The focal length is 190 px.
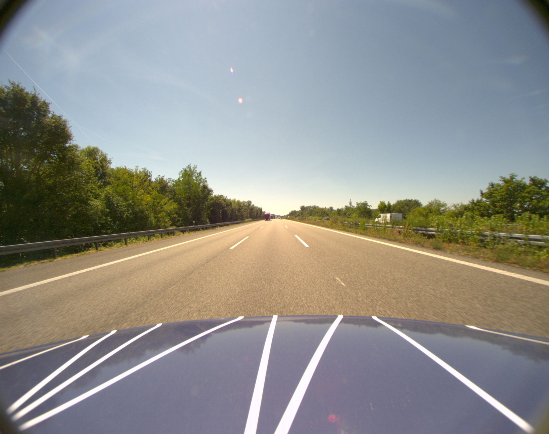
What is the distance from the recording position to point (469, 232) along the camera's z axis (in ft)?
26.0

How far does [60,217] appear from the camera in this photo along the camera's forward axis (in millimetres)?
12367

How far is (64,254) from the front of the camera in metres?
10.2

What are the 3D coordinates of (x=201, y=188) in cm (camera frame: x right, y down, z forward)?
(-1156, -472, 3019)

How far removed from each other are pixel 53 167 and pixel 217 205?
3170cm

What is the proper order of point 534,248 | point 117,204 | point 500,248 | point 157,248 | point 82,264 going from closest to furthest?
point 534,248 < point 500,248 < point 82,264 < point 157,248 < point 117,204

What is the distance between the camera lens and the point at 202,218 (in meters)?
37.2

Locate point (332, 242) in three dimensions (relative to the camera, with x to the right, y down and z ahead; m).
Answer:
(3.40, 1.40, 11.47)

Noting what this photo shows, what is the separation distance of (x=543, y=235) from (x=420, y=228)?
513 cm

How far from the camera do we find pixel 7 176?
9.52m

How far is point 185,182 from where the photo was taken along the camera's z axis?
28.1 metres

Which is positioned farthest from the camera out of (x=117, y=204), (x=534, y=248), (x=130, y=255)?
(x=117, y=204)

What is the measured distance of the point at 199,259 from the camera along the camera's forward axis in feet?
26.5

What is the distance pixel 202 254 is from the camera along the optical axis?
8.90 metres

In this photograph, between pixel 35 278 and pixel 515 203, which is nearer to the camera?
pixel 35 278

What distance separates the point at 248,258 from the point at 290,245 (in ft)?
11.2

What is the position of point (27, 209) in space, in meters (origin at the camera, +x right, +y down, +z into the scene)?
(-12.73, -0.48, 9.88)

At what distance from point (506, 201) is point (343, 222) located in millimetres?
30565

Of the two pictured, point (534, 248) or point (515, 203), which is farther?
point (515, 203)

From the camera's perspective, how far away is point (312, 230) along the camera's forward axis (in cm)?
2087

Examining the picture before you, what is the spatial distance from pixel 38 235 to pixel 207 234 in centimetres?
1146

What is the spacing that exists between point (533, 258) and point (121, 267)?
44.6 ft

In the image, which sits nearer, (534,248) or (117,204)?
(534,248)
